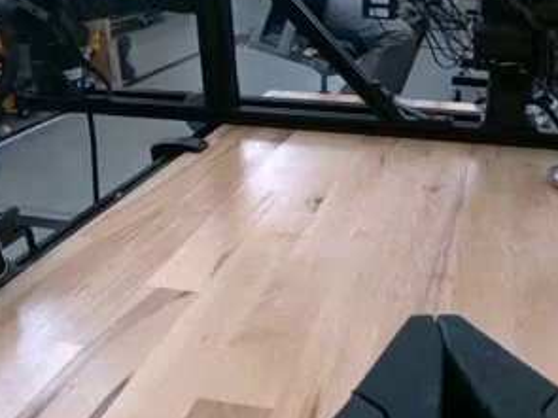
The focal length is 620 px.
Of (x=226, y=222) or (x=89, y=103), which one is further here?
(x=89, y=103)

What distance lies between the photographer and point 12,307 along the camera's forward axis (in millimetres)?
444

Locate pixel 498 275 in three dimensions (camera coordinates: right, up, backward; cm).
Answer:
(16.7, -5.0, -44.8)

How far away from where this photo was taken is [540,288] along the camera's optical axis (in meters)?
0.43

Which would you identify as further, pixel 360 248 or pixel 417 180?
pixel 417 180

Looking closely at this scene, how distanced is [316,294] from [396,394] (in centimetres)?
36.8

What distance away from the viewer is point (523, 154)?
0.68 meters

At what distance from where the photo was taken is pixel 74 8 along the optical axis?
0.90 meters

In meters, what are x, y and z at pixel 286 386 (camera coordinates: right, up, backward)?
(0.005, -0.102, -0.349)

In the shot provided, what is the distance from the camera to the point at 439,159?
669 mm

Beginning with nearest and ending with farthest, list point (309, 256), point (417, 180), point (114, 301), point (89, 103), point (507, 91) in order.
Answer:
point (114, 301), point (309, 256), point (417, 180), point (507, 91), point (89, 103)

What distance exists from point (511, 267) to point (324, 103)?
431 mm

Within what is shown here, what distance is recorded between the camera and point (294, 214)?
22.02 inches

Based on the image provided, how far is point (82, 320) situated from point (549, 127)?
560 mm

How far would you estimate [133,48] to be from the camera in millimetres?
4264

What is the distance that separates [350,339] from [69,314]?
18.9 centimetres

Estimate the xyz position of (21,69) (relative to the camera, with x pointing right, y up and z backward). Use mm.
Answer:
(-349, 191, -928)

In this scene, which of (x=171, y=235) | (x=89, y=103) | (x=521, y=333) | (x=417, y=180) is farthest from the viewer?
(x=89, y=103)

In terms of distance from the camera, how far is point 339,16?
2.70 m

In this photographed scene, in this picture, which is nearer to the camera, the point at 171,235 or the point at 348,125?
the point at 171,235

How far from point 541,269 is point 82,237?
373mm

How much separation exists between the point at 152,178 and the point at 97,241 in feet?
0.46

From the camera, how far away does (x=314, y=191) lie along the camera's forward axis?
0.61 meters
